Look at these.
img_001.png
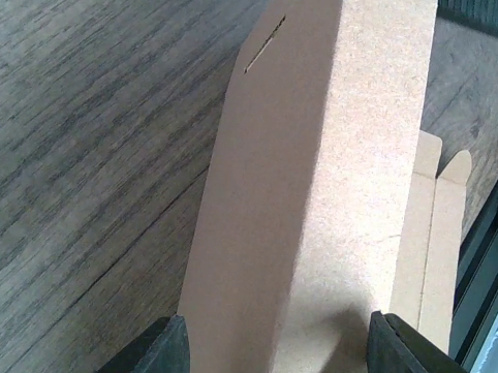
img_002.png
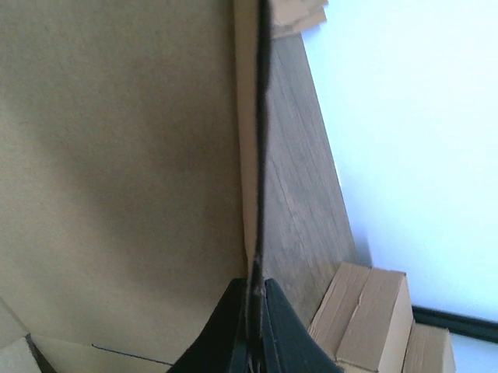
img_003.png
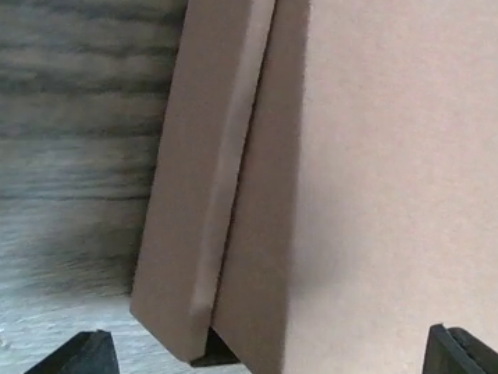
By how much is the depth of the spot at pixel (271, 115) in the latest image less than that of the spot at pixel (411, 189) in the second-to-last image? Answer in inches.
15.7 inches.
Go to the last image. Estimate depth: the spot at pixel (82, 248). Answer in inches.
~5.5 inches.
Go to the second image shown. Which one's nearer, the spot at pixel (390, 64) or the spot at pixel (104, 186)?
The spot at pixel (104, 186).
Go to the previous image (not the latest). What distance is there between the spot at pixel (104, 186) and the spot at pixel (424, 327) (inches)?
~22.5 inches.
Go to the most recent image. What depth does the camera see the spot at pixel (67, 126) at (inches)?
~5.2 inches.
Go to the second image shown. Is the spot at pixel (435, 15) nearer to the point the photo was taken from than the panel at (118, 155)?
No.
